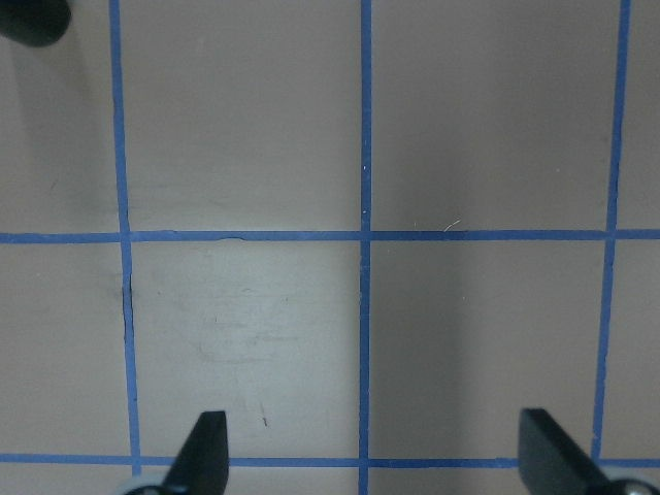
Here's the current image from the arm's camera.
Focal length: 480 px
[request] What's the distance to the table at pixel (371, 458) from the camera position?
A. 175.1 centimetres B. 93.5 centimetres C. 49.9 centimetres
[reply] C.
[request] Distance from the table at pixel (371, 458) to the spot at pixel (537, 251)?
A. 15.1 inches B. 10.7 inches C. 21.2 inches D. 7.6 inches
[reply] B.
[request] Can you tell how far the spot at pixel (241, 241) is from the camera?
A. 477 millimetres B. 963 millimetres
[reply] A.
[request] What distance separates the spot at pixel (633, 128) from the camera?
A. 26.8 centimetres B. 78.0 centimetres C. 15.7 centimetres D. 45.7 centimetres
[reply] D.
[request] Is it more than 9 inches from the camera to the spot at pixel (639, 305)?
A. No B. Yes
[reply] B.
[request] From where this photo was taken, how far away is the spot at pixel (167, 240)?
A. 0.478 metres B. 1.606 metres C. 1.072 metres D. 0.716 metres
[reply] A.
